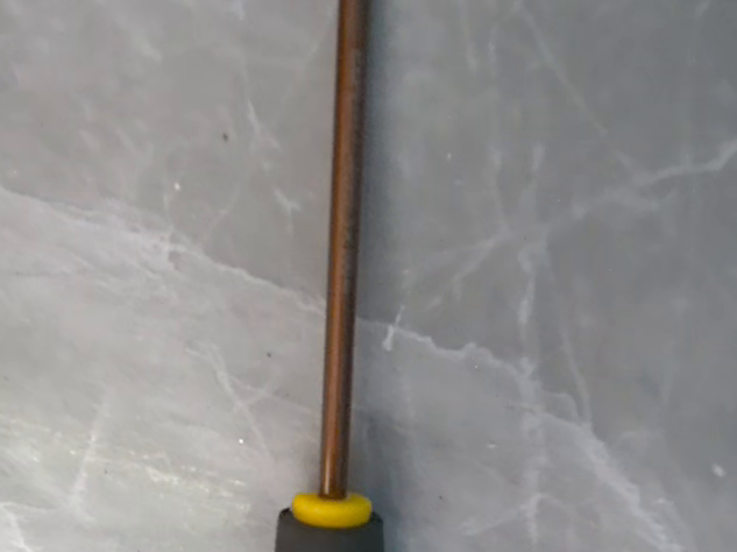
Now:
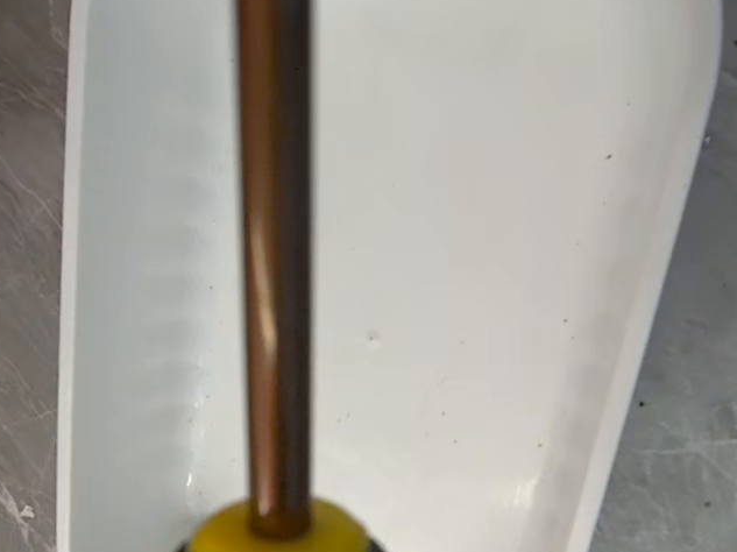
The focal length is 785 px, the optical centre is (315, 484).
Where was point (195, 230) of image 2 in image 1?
out of view
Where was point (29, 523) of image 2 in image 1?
out of view
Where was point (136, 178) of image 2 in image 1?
out of view
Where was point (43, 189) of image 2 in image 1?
out of view
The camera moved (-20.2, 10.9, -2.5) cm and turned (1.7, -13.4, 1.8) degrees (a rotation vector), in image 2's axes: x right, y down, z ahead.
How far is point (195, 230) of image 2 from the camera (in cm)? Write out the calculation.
Same point in image 1: out of view, so can't triangulate
Estimated depth ≈ 27.7 cm
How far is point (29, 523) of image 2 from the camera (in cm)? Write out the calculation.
Same point in image 1: out of view, so can't triangulate
Estimated depth ≈ 35.9 cm
